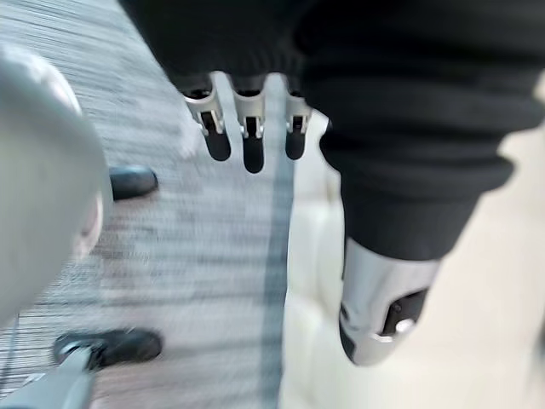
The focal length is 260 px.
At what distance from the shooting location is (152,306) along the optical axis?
0.541 meters

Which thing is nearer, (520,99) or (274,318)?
(520,99)

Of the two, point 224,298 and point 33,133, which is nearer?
point 33,133

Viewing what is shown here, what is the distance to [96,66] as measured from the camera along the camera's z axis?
1.663ft

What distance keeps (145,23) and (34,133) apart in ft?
0.671

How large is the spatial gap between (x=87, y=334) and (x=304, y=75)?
637 mm

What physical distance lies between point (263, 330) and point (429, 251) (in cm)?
62.8

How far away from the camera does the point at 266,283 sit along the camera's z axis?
62.7 cm

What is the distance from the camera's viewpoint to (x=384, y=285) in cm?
7.0

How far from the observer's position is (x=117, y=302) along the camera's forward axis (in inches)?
20.43

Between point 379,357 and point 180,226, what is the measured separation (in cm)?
53.6

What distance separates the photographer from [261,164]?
0.641 feet

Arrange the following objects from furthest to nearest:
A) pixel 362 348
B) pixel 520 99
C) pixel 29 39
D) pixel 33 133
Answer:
pixel 29 39 → pixel 33 133 → pixel 362 348 → pixel 520 99

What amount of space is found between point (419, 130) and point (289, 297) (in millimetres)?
524

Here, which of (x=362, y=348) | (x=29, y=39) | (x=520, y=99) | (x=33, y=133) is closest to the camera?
(x=520, y=99)

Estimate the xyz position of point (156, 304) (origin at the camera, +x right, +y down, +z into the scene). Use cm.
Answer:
(-26.2, 19.6, 54.3)

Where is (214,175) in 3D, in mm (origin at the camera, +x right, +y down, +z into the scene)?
(-151, -83, 588)

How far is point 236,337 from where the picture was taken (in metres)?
0.599

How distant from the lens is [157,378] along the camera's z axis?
1.774 feet

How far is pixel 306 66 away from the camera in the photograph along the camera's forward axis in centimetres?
6.3

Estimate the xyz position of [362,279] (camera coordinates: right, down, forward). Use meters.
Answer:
(0.023, 0.019, 0.072)

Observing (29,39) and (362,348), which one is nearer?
(362,348)
